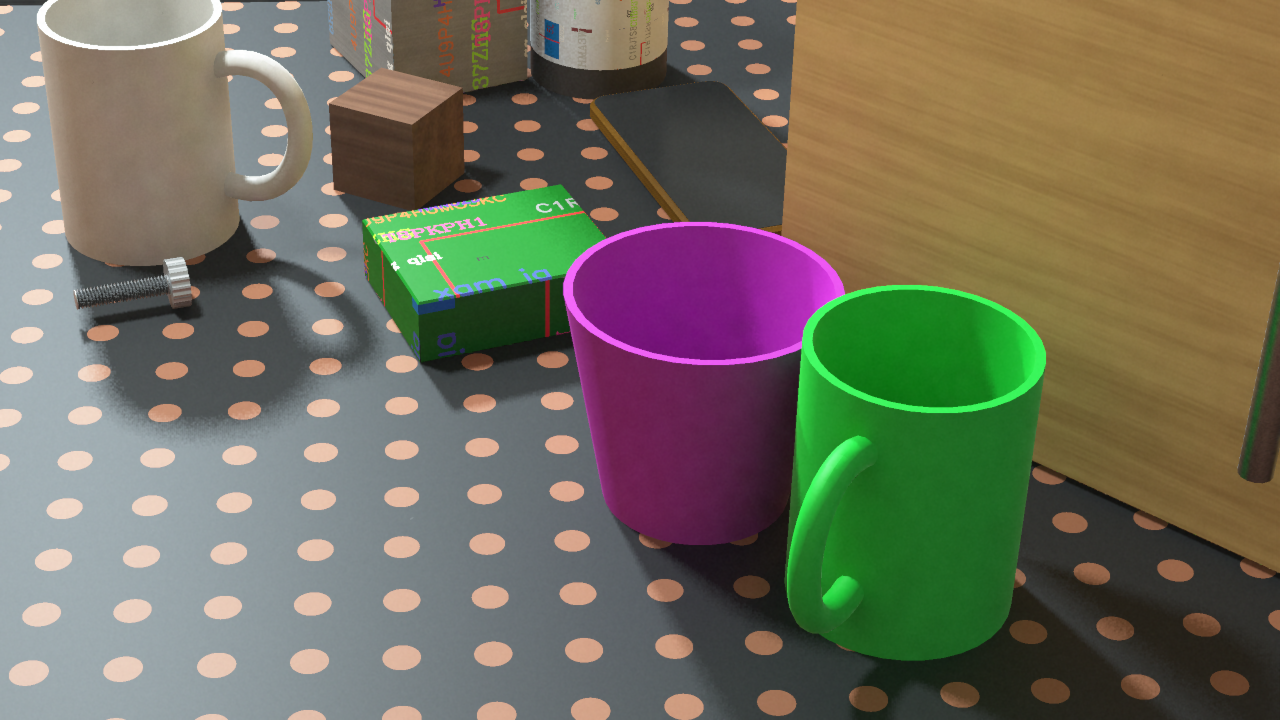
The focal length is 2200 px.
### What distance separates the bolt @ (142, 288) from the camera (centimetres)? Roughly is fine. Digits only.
84

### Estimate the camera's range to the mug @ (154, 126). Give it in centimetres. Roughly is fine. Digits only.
84

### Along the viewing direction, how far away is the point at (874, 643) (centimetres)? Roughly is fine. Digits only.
68

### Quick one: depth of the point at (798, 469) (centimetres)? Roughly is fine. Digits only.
68

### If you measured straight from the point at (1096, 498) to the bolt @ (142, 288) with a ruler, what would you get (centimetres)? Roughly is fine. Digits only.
36

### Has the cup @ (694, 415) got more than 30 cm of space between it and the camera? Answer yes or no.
Yes

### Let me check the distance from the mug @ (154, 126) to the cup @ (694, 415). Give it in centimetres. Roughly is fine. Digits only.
28

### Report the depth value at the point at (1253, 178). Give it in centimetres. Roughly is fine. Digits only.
67

